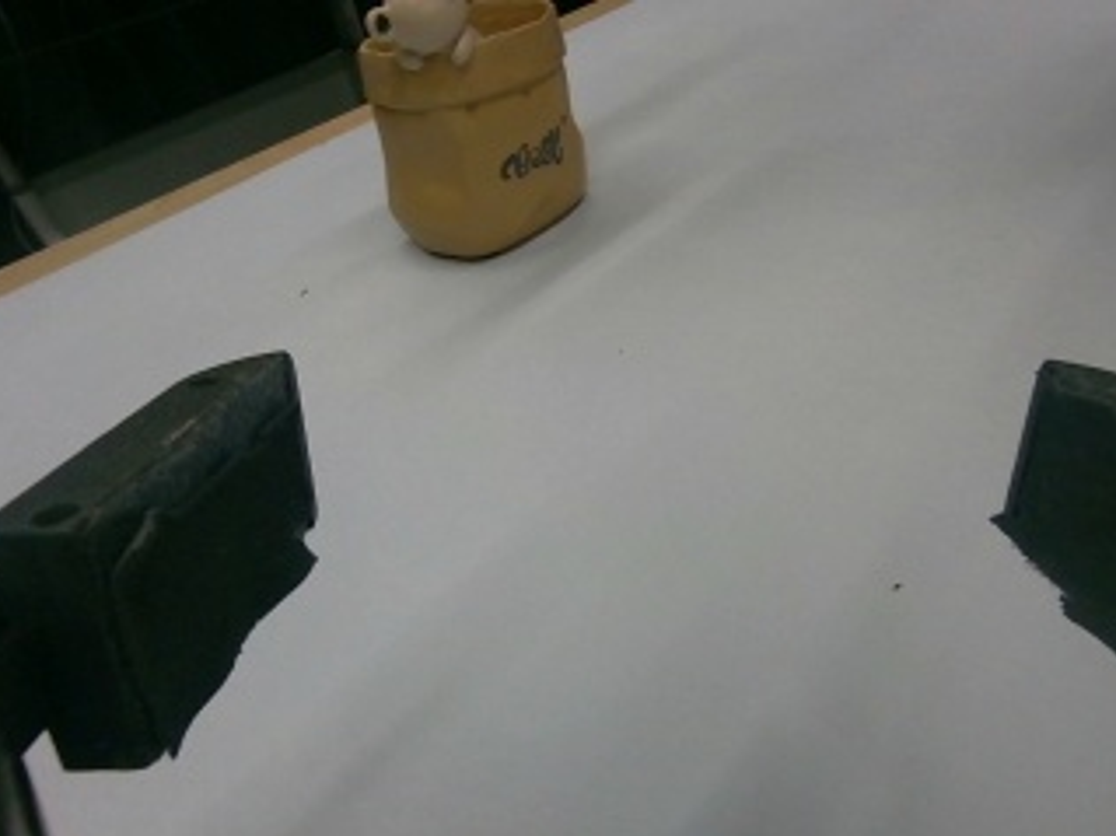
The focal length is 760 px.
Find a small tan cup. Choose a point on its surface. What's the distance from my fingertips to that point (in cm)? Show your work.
Where the fingertips would meet: pixel (673, 433), depth ≈ 11.2 cm
Small tan cup: pixel (477, 131), depth ≈ 27.4 cm
Ahead = object depth - fingertip depth = 27.4 - 11.2 = 16.2 cm
Right of the fingertips ≈ -5.6 cm
Down from the fingertips ≈ -10.7 cm
Straight-line distance = sqrt(ahead^2 + right^2 + down^2) = sqrt(16.2^2 + (-5.6)^2 + (-10.7)^2) = 20.2 cm
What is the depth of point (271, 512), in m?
0.085
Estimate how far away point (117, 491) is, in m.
0.066
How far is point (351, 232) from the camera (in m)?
0.346
